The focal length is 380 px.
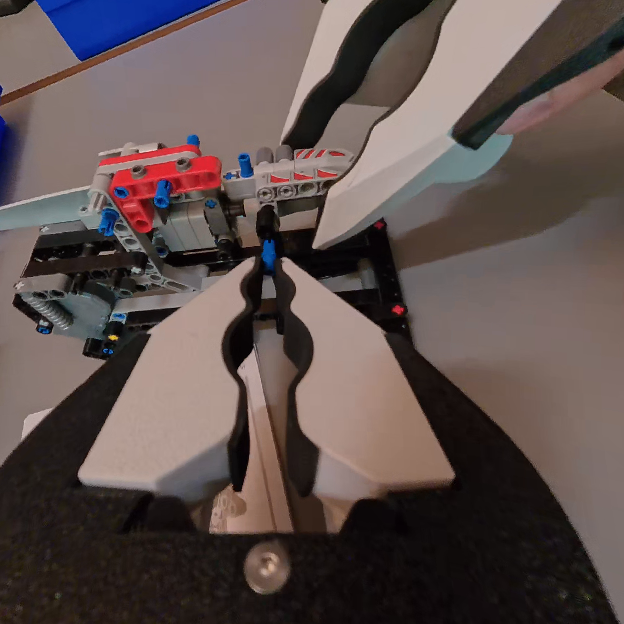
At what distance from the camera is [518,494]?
6.7 centimetres

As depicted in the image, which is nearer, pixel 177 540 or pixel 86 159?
pixel 177 540

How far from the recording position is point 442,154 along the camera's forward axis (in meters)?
0.112

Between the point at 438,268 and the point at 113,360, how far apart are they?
0.159 metres

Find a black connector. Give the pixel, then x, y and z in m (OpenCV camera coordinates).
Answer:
(266, 222), at (-0.019, -0.034, 0.144)

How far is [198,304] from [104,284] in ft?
0.256

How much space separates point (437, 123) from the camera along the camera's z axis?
11.0cm

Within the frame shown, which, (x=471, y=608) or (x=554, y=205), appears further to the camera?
(x=554, y=205)

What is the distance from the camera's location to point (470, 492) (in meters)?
0.067

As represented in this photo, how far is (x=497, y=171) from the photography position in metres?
0.224

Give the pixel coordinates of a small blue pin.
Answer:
(268,253)

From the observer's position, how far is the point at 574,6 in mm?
89

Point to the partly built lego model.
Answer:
[159,212]

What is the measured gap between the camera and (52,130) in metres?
0.339

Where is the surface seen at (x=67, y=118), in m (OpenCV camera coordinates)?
(-0.240, -0.190, 0.344)

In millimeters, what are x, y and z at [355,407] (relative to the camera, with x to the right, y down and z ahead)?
(8, 19, 79)

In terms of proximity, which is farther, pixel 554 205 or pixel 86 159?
pixel 86 159

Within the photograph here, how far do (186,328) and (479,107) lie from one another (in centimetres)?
9.4

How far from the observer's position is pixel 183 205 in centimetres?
14.6

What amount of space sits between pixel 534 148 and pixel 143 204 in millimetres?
213
